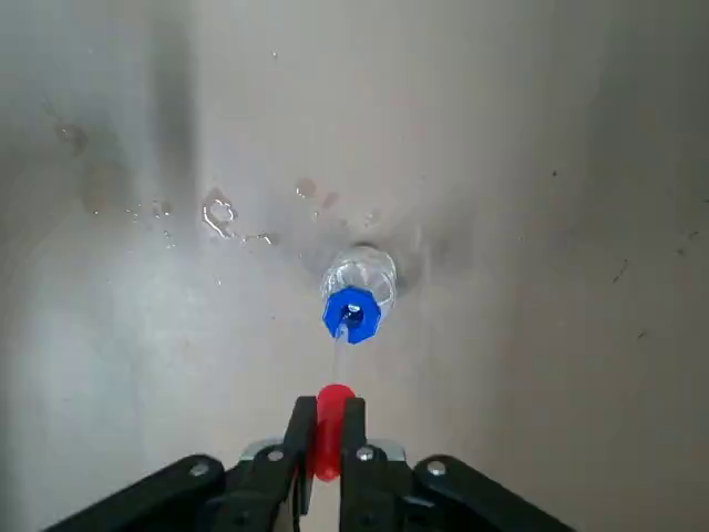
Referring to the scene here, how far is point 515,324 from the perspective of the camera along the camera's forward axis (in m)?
0.364

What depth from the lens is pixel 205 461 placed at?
0.350 ft

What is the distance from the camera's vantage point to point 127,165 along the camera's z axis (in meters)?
0.370

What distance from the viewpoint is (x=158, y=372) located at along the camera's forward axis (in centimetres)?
41.1

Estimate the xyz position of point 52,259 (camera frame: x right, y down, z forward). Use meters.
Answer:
(-0.283, -0.007, 0.397)

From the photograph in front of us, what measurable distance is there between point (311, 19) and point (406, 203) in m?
0.160

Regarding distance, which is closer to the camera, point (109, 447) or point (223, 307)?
point (223, 307)

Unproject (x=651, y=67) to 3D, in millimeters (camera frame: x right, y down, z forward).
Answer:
(217, -147, 312)

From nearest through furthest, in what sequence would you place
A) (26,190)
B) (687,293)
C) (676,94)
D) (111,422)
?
(676,94), (687,293), (26,190), (111,422)

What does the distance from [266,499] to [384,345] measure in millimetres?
299

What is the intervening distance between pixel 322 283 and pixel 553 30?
0.264m

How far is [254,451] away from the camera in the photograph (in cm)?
10.9

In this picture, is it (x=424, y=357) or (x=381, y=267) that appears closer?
(x=381, y=267)

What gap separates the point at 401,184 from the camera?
34.9 cm

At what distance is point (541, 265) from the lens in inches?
13.84

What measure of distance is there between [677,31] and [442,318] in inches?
10.69

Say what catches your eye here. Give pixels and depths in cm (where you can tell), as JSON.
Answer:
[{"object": "clear stem", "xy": [340, 353]}, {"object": "red bulb", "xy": [330, 448], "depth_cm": 14.0}]

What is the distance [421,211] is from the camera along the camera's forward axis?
13.86 inches
